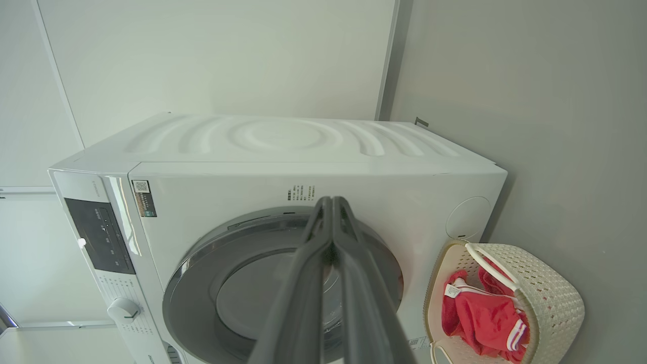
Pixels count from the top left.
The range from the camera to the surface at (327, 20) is 77.0 cm.
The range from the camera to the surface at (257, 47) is 78.0 cm.
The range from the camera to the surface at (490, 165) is 44.9 cm.
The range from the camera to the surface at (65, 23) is 66.3 cm.
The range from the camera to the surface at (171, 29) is 70.6 cm.
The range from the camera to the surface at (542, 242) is 41.4 cm.
